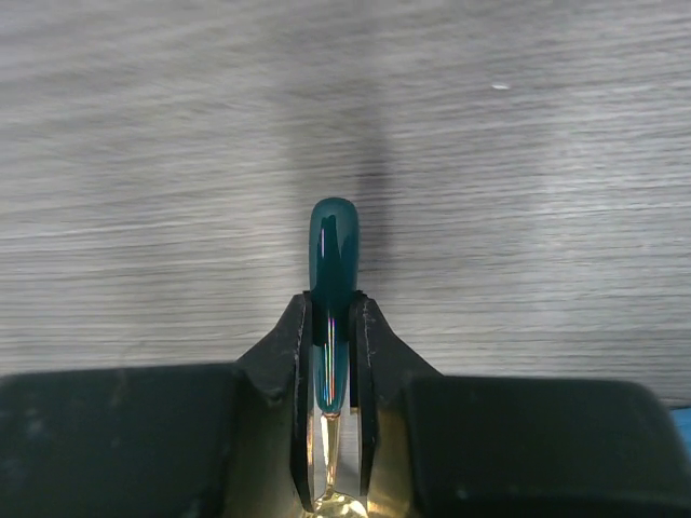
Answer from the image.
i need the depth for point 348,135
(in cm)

14.4 centimeters from the camera.

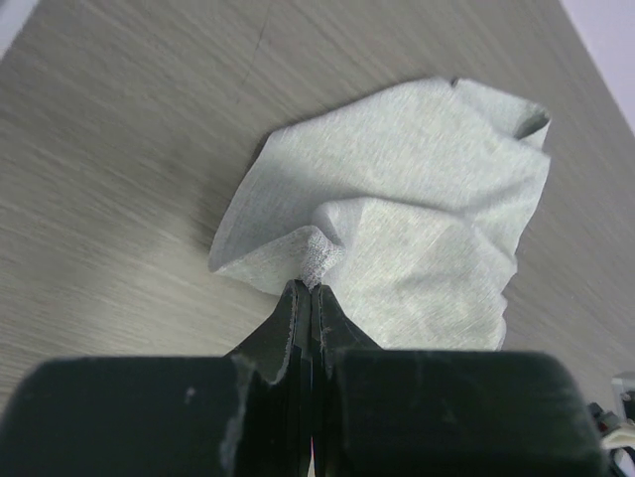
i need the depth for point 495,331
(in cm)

43.3 centimeters from the camera.

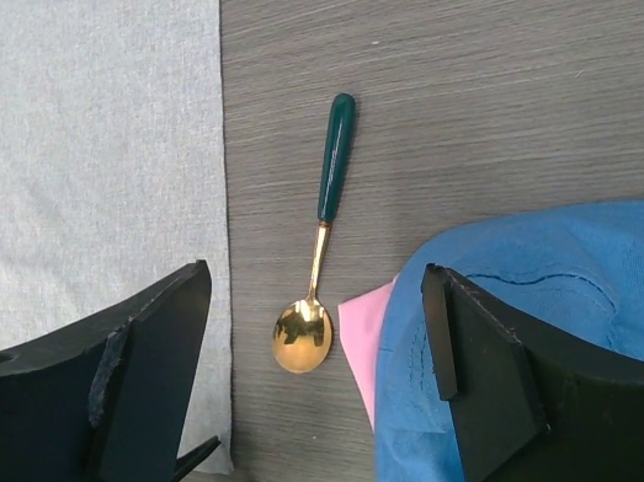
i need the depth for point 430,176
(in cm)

29.7 centimeters from the camera.

